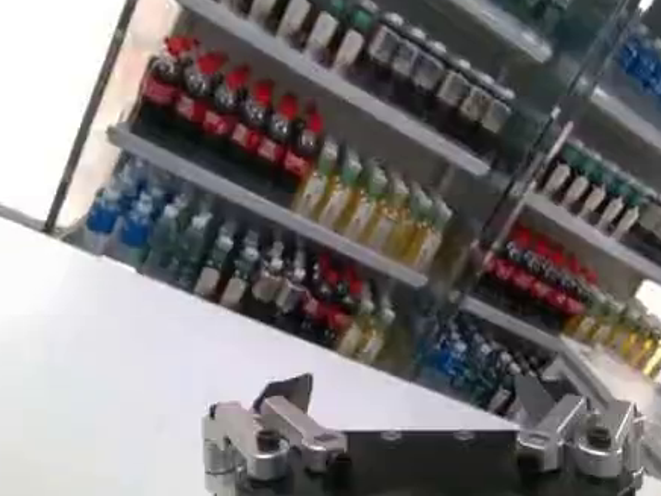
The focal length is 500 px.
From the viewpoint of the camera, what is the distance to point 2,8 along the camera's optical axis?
1700 millimetres

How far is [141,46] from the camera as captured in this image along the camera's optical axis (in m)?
1.354

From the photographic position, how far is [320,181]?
1314 mm

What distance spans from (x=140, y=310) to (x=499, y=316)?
1.165 metres

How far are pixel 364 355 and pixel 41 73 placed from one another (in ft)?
4.602

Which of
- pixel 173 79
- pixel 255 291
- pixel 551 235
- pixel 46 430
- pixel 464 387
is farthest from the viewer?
pixel 551 235

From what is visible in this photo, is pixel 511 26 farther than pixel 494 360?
No

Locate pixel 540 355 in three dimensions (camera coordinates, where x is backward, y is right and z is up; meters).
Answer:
(-1.712, 0.754, -0.387)

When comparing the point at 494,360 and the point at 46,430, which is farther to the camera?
the point at 494,360

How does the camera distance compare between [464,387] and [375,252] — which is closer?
[375,252]

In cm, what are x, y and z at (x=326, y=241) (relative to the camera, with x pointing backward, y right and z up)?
(-134.0, -0.6, 1.5)

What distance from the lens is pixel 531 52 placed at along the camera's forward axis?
129.4 centimetres

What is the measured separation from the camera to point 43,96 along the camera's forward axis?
179.4 cm

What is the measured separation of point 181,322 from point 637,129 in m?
1.367

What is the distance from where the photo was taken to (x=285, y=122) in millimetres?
1284

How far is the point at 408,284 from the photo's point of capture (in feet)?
4.912

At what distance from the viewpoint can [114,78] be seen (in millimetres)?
1196

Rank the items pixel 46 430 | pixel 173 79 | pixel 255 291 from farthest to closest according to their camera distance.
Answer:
pixel 255 291 > pixel 173 79 > pixel 46 430

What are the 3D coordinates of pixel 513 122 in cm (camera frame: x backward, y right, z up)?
(-133.6, 50.3, 34.6)

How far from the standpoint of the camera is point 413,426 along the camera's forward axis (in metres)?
0.563

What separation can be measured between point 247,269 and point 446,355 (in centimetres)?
64.8

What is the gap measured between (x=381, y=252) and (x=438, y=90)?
18.08 inches

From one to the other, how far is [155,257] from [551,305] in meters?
1.161
